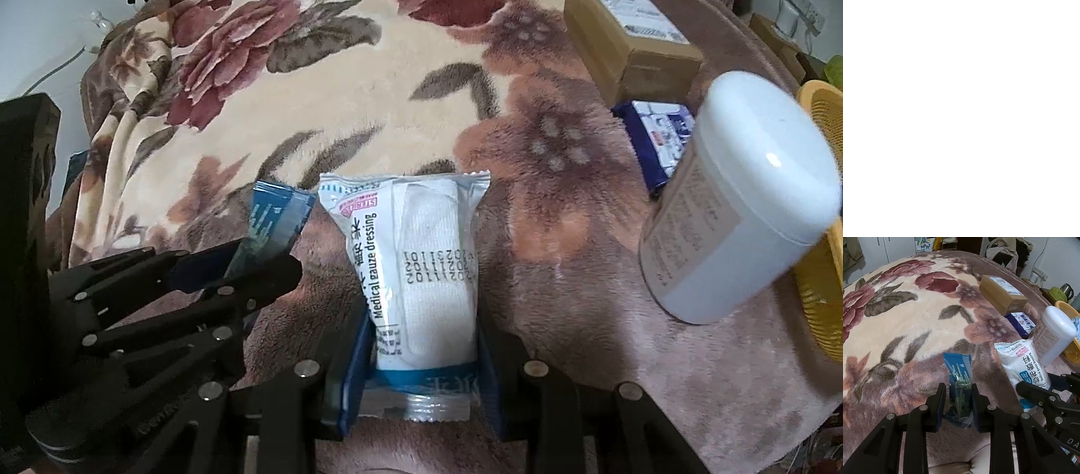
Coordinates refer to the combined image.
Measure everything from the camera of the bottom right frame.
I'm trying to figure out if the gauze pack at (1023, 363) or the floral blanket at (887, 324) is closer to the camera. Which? The gauze pack
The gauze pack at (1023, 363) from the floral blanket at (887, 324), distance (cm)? 37.7 centimeters
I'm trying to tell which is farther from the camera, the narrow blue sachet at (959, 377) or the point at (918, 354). The point at (918, 354)
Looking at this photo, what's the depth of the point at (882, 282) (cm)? 42.6 centimeters
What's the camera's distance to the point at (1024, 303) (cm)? 30.7 centimeters
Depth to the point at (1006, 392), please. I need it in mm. 223 millimeters
